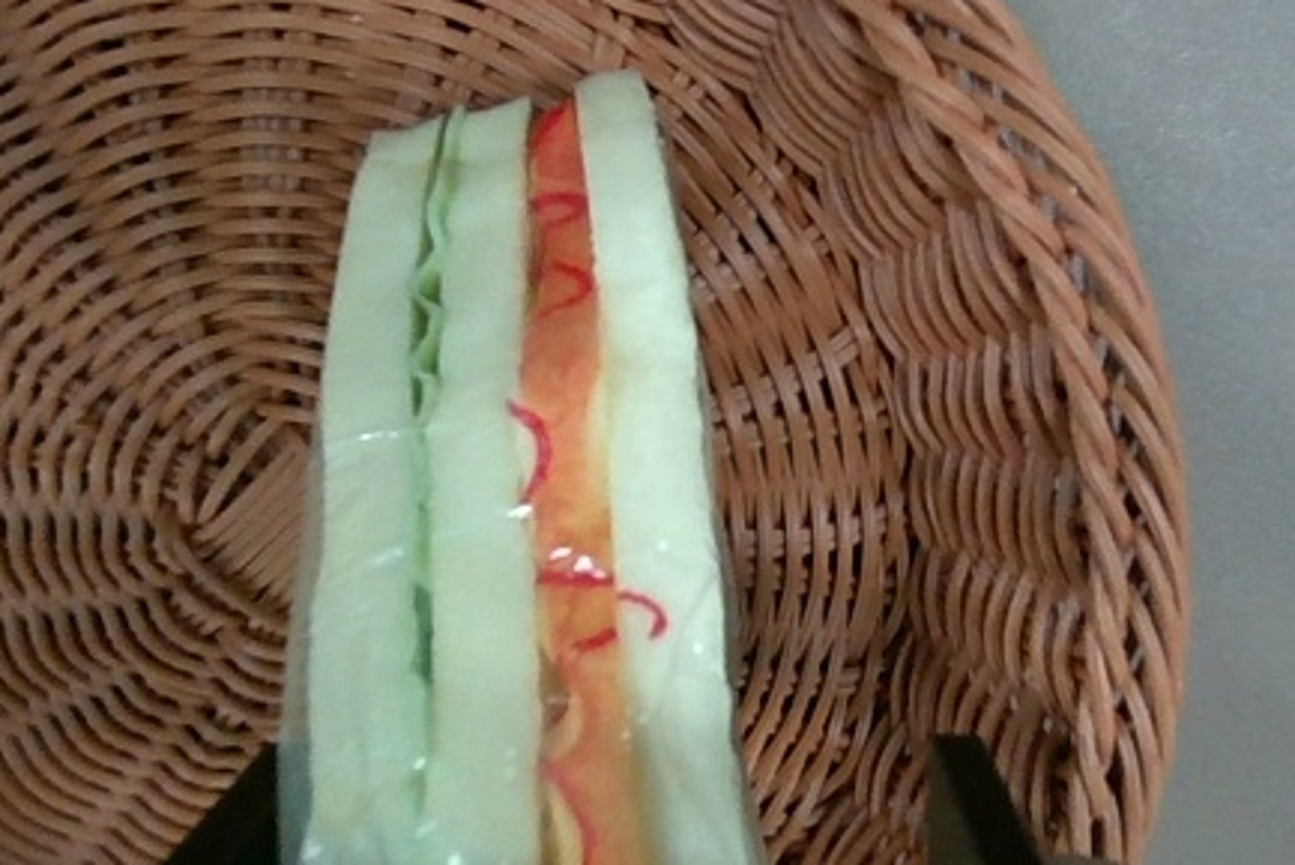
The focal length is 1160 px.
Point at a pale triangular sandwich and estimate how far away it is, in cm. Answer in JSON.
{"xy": [527, 561], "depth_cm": 13.2}
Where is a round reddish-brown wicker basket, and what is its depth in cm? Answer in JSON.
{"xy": [961, 261], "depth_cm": 17.5}
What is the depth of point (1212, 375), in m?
0.221
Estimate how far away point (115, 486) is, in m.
0.212
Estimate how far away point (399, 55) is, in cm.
19.6
